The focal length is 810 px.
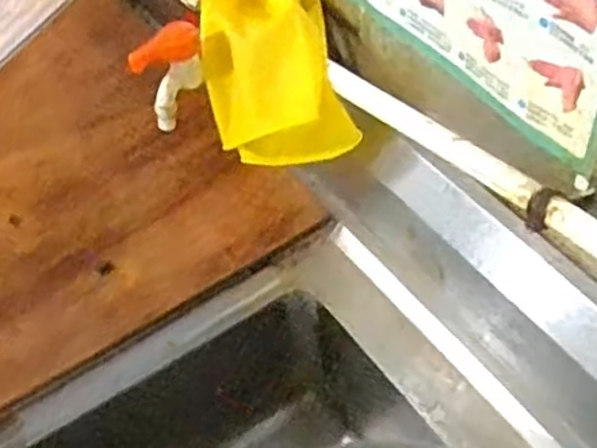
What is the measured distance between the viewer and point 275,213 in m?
0.791

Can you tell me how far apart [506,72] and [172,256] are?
360mm

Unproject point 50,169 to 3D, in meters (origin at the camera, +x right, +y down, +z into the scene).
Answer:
(-0.252, -0.055, 0.827)

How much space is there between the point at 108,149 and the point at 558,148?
0.473m

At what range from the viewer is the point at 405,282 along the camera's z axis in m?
0.757

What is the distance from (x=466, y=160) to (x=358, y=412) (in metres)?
0.393

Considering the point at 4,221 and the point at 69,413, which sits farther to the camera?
the point at 4,221

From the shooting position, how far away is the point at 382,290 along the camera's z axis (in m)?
0.754

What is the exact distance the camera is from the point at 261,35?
668 mm

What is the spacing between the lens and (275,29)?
2.192 ft

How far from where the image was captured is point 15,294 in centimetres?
73.9

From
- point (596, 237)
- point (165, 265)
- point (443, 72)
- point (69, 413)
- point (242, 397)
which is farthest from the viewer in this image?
point (242, 397)

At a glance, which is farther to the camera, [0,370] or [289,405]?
[289,405]

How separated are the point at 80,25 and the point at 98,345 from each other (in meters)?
0.438

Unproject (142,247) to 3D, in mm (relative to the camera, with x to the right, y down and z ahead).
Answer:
(-149, 22, 777)

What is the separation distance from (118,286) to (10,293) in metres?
0.098

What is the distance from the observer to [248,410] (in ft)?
2.841

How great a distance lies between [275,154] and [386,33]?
0.483ft

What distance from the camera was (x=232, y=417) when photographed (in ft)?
2.827

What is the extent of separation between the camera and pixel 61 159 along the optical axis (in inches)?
33.03

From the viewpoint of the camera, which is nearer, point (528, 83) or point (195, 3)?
point (528, 83)

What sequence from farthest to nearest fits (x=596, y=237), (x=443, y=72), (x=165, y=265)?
1. (x=165, y=265)
2. (x=443, y=72)
3. (x=596, y=237)

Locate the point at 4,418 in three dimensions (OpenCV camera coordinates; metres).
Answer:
(-0.247, 0.164, 0.679)
